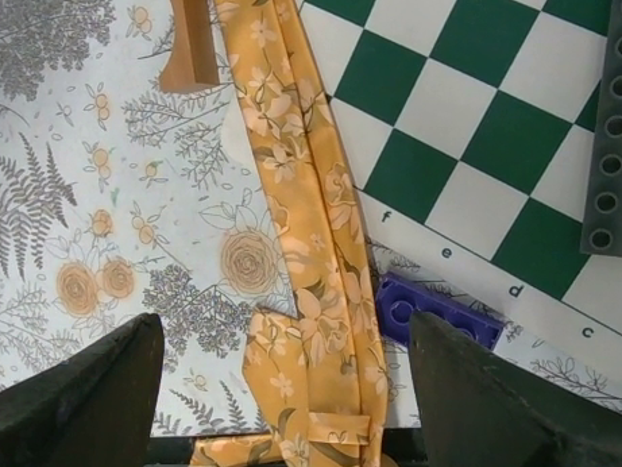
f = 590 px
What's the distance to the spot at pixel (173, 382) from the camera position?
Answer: 389 millimetres
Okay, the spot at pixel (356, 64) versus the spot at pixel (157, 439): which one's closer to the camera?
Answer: the spot at pixel (356, 64)
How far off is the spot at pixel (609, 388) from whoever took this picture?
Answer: 277 millimetres
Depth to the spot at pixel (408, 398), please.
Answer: 322 millimetres
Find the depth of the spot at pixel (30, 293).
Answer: 434 millimetres
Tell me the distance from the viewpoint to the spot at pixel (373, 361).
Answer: 305 millimetres
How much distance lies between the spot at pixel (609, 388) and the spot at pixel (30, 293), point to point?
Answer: 389 millimetres
